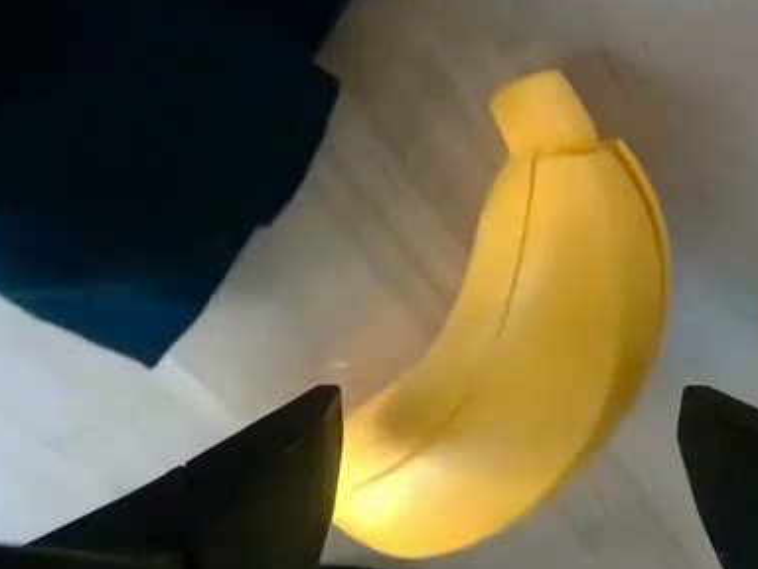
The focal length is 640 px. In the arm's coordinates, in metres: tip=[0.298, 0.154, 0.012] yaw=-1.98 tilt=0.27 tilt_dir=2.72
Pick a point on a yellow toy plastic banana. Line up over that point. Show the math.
Yellow toy plastic banana: pixel (520, 342)
Where the gripper would land: (525, 419)
Error right in the picture ≈ -0.002 m
Error up in the picture ≈ 0.021 m
Picture right, in the arm's axes = (cos(yaw), sin(yaw)) = (cos(-1.98), sin(-1.98)) = (-0.398, -0.917)
Picture up, in the arm's axes = (-sin(yaw), cos(yaw)) = (0.917, -0.398)
Move = error right · picture right + error up · picture up = -0.002 · (-0.398, -0.917) + 0.021 · (0.917, -0.398) = (0.020, -0.007) m
Target = tip + move = (0.298, 0.154) + (0.020, -0.007) = (0.318, 0.147) m
Distance to move = √(0.020² + (-0.007)²) = 0.021 m
Lined up before the move (within 0.02 m)? 0.021 ≥ 0.02, so no
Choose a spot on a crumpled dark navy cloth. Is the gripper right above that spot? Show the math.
Crumpled dark navy cloth: pixel (48, 125)
Where the gripper would land: (525, 419)
Error right in the picture ≈ -0.051 m
Error up in the picture ≈ 0.057 m
Picture right, in the arm's axes = (cos(yaw), sin(yaw)) = (cos(-1.98), sin(-1.98)) = (-0.398, -0.917)
Picture up, in the arm's axes = (-sin(yaw), cos(yaw)) = (0.917, -0.398)
Move = error right · picture right + error up · picture up = -0.051 · (-0.398, -0.917) + 0.057 · (0.917, -0.398) = (0.073, 0.024) m
Target = tip + move = (0.298, 0.154) + (0.073, 0.024) = (0.371, 0.178) m
Distance to move = √(0.073² + 0.024²) = 0.077 m
Lined up (within 0.02 m)? 0.077 ≥ 0.02, so no
